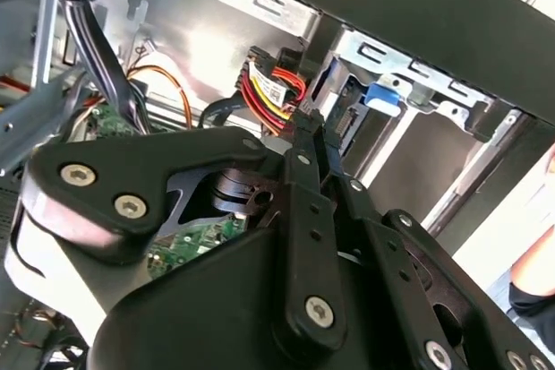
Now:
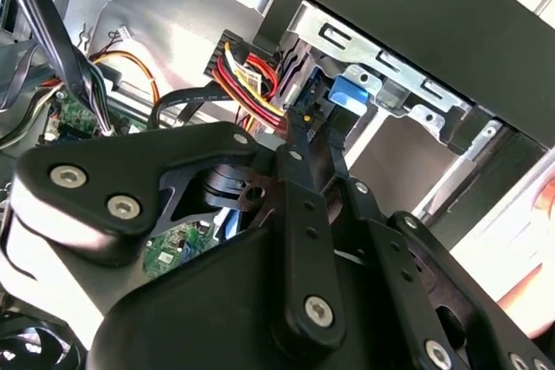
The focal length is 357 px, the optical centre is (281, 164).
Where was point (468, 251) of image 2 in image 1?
hidden
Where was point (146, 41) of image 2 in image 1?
[171, 53]
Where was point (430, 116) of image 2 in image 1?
[455, 110]
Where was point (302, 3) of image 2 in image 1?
[341, 26]
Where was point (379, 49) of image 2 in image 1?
[411, 60]
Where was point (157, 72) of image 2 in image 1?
[183, 80]
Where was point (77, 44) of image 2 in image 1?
hidden
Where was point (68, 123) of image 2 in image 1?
[104, 136]
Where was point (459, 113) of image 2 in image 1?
[483, 106]
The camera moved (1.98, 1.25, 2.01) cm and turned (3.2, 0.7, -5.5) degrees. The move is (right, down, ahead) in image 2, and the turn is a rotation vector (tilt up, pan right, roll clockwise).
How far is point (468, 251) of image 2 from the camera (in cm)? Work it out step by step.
Match in image 1: hidden, so can't triangulate
Estimated depth ≈ 40.1 cm
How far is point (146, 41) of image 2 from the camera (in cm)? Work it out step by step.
Match in image 1: (171, 53)
Lens distortion: small
Corrected for the turn = (171, 53) rotated by (-3.2, -0.7, 5.5) degrees = (178, 64)
Disparity in x = 178 - 146 = 32 px
Pixels from centre = 178 - 281 = -103 px
Depth = (focal length × move right - pixels from centre × move ahead) / disparity = (357 × 1.98 - (-103) × 2.01) / 32 = (706.86 - (-207.03)) / 32 = 913.89 / 32 = 28.6 cm
